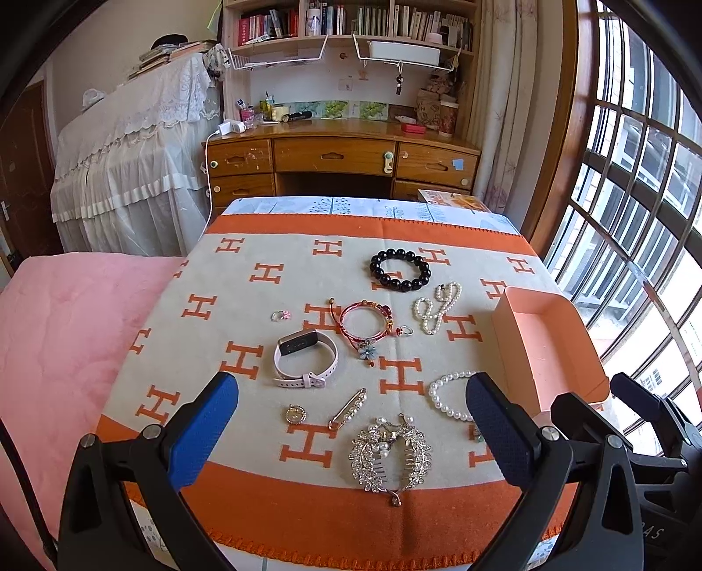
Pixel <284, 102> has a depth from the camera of 1210 millimetres.
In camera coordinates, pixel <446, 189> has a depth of 1003 millimetres.
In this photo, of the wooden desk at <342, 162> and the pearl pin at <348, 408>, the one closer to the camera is the pearl pin.
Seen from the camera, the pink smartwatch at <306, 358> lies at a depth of 284 millimetres.
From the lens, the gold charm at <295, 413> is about 235 millimetres away.
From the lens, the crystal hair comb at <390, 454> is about 211 millimetres away.
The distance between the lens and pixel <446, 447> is 213 millimetres.
